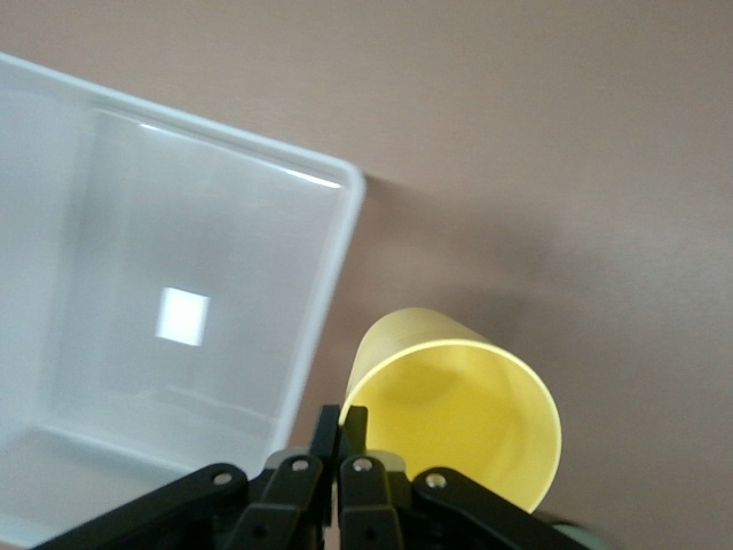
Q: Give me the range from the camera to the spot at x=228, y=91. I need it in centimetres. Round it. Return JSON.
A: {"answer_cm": 34}
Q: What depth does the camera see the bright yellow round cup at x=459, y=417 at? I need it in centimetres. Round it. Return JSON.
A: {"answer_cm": 22}
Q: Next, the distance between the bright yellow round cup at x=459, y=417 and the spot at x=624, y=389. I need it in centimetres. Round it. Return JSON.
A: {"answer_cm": 24}
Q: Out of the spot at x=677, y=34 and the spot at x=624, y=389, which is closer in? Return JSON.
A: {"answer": "spot at x=677, y=34"}
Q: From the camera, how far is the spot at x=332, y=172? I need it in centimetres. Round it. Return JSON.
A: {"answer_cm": 35}
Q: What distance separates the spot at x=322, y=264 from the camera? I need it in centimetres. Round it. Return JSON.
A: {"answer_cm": 37}
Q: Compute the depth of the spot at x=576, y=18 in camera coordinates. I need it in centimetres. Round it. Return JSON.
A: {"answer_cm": 33}
